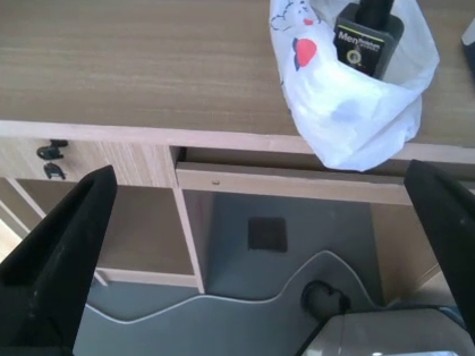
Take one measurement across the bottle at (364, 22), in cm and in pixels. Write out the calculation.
Physical span ≈ 6.4 cm
Edge pixels: (339, 15), (402, 34)
Apparent span = √((402 - 339)² + (34 - 15)²) = 66 px
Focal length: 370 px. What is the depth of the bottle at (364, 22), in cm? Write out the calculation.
Depth = focal length · physical span / apparent span = 370 · 6.4 / 66 = 35.9 cm
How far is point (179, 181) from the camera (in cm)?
53.9
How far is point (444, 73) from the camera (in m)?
0.472
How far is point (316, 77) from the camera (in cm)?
32.6
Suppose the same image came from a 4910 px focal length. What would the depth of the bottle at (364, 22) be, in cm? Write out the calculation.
Depth = focal length · physical span / apparent span = 4910 · 6.4 / 66 = 476.1 cm
